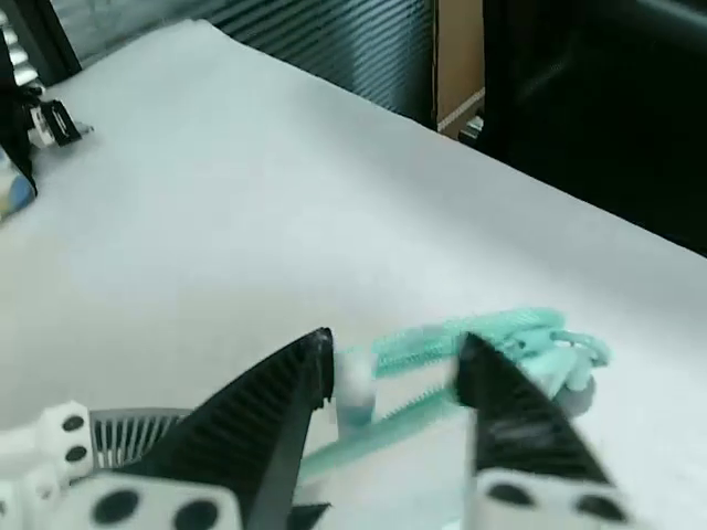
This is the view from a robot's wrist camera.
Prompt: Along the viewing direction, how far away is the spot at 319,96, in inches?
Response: 24.8

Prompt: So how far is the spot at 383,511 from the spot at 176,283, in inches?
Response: 10.4

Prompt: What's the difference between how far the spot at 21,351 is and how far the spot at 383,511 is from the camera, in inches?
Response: 3.0

